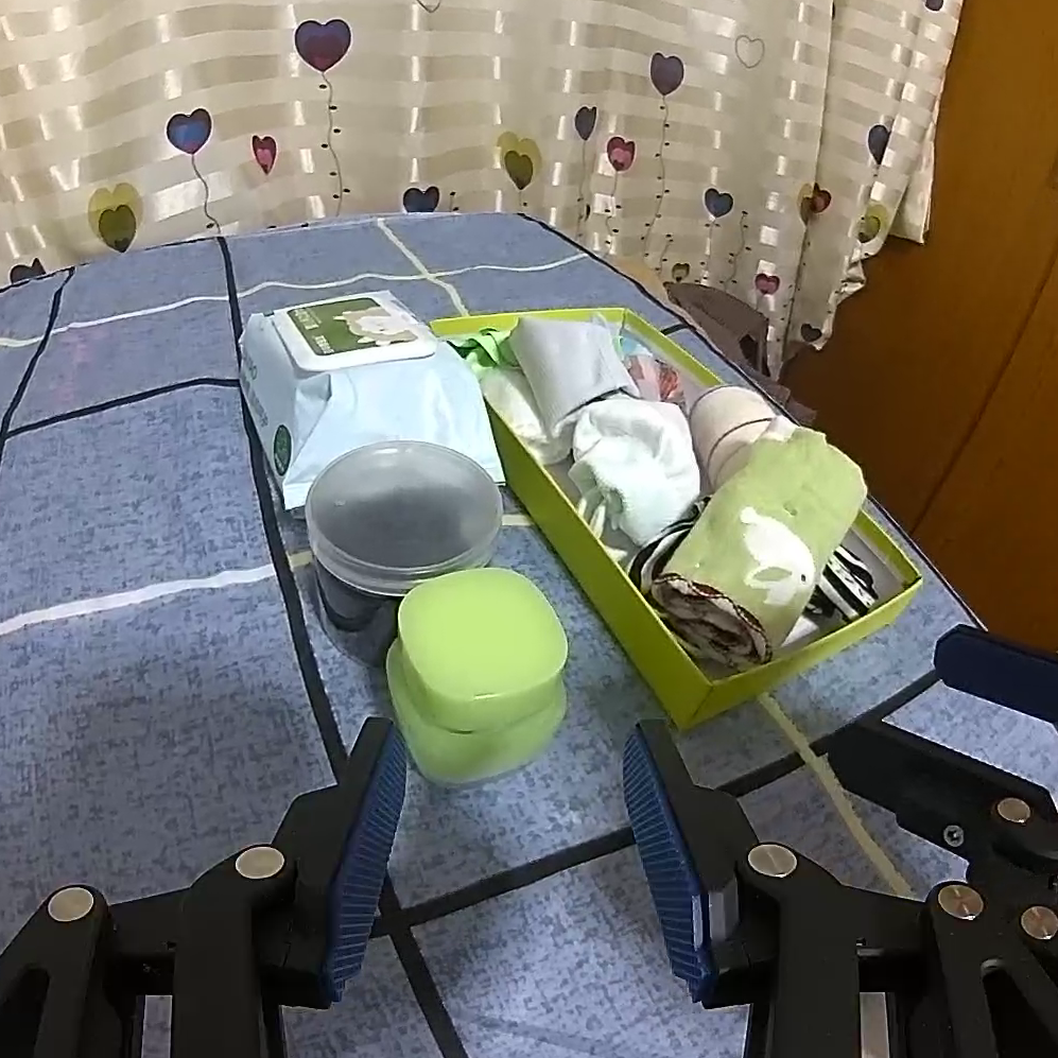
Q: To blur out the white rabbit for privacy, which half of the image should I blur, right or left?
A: right
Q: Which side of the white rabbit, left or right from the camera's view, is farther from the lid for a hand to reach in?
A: right
